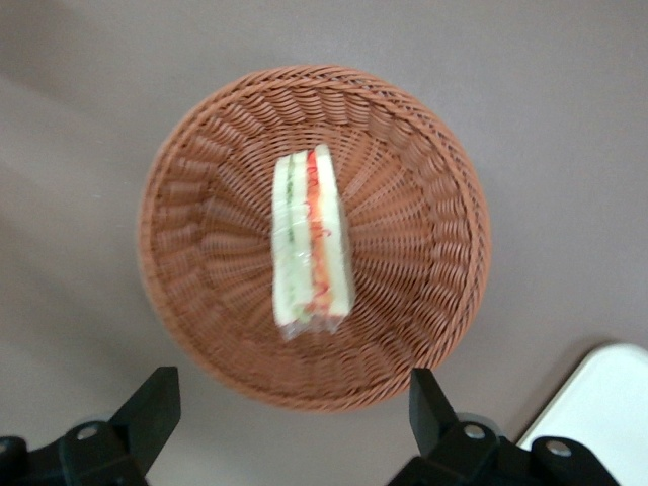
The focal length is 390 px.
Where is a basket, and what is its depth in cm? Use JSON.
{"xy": [444, 203], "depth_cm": 32.7}
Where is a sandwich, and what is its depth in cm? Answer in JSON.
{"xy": [310, 243], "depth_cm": 27.6}
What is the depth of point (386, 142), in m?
0.338
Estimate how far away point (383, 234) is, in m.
0.354
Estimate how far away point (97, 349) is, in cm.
42.3
